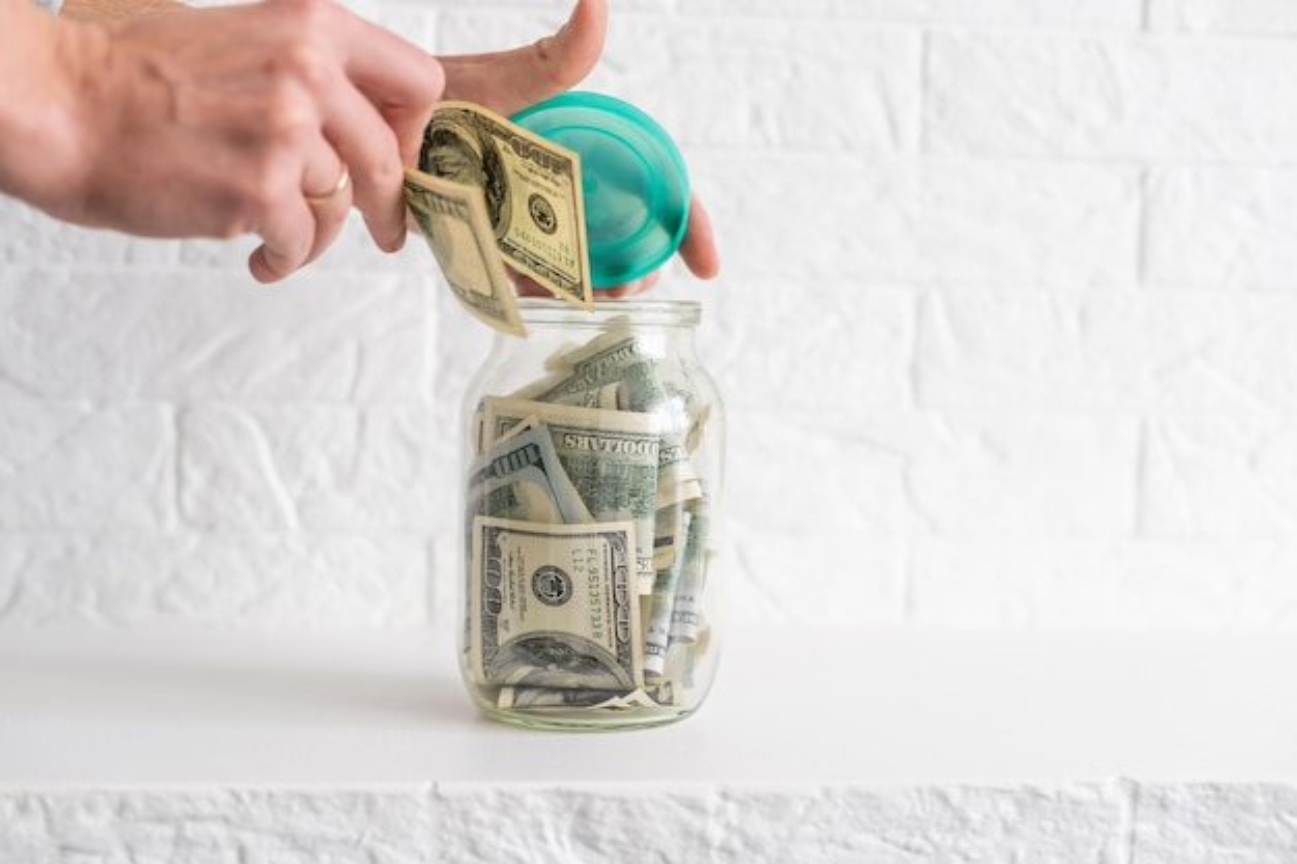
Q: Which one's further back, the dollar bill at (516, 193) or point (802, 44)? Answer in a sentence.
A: The more distant is point (802, 44).
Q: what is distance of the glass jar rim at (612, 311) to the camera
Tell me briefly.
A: Depth: 94 cm.
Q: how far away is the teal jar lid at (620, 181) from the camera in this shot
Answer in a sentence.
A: I'd say 94 cm.
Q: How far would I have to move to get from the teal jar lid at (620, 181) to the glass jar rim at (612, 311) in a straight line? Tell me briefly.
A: About 5 cm.
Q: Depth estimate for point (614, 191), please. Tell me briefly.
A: Somewhere near 94 cm.
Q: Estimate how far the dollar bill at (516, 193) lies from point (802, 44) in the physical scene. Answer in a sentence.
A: My estimate is 33 cm.
